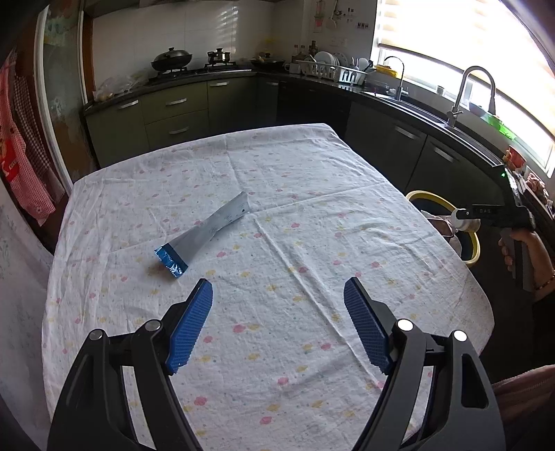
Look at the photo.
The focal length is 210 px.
camera depth of pixel (432,252)	24.8 centimeters
camera depth of pixel (173,396)	4.3 centimeters
camera depth of pixel (333,63)	112.6 centimeters
camera depth of pixel (96,182)	29.3 centimeters
